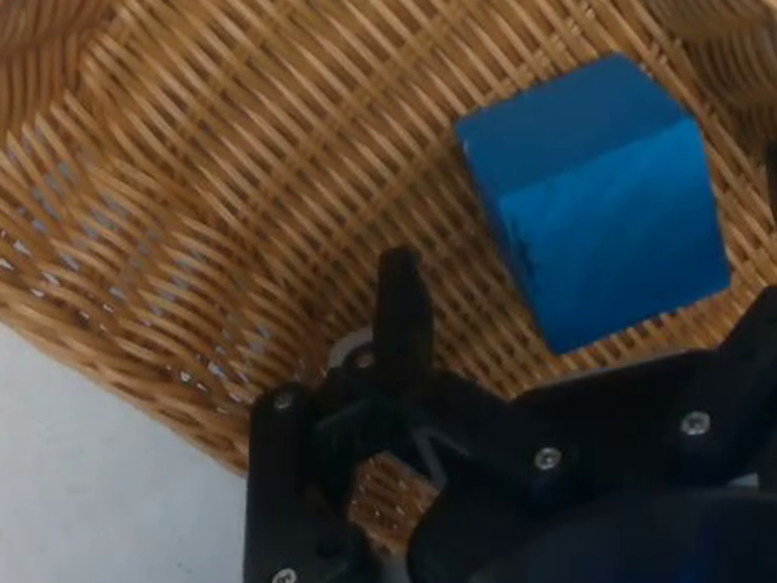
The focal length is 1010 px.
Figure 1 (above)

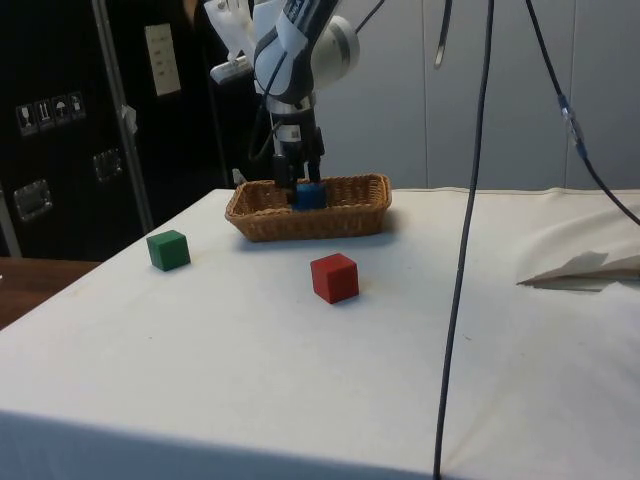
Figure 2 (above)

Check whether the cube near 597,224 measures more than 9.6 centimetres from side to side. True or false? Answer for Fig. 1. False
